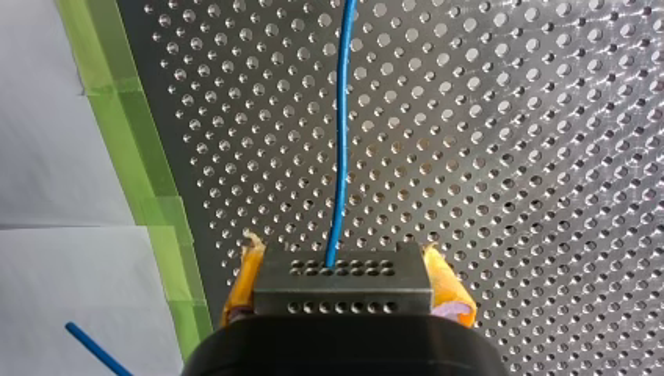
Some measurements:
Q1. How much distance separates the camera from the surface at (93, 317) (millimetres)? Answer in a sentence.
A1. The range from the camera to the surface at (93, 317) is 497 millimetres.

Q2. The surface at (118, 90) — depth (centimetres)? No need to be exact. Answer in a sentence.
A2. In camera coordinates, the surface at (118, 90) has a depth of 38 centimetres.

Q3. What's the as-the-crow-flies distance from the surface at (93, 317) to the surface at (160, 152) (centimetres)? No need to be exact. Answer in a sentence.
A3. As the crow flies, the surface at (93, 317) to the surface at (160, 152) is 22 centimetres.

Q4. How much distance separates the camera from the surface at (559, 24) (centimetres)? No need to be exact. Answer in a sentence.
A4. Measured from the camera, the surface at (559, 24) is 32 centimetres away.

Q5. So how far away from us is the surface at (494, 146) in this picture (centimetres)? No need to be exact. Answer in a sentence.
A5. In this image, the depth of the surface at (494, 146) is roughly 36 centimetres.

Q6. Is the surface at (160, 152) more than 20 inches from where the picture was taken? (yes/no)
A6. no

